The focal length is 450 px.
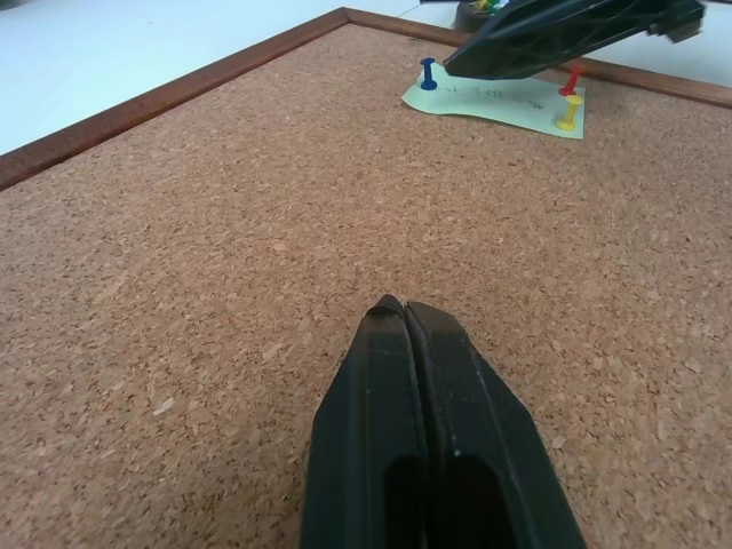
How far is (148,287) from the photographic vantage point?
0.391 feet

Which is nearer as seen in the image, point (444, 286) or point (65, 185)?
point (444, 286)

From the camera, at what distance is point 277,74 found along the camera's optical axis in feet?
0.713

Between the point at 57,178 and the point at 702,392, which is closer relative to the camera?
the point at 702,392

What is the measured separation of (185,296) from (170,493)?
50mm

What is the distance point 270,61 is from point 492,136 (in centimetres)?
12.8

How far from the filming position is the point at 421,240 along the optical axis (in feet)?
0.436

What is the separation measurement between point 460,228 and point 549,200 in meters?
0.035

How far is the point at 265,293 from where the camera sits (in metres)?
0.118

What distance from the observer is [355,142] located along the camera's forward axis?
0.172 metres

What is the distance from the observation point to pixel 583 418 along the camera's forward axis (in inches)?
3.73

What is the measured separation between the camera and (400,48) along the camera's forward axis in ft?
0.797

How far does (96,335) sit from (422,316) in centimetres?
7.9

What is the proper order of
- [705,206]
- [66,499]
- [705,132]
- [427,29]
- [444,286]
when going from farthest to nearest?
[427,29] > [705,132] > [705,206] > [444,286] > [66,499]

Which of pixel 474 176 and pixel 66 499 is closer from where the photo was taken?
pixel 66 499

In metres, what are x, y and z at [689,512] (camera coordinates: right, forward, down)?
(0.059, 0.082, 0.044)

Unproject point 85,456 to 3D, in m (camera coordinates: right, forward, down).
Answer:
(-0.056, 0.088, 0.036)

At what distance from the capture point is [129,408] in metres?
0.095

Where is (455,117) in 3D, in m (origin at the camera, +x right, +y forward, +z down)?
(0.037, 0.188, -0.067)

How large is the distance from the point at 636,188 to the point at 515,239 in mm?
56

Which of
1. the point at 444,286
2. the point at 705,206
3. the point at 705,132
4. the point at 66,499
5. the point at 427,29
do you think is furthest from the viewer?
the point at 427,29

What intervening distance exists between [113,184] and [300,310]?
0.293 ft

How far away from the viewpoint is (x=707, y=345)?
0.108 meters
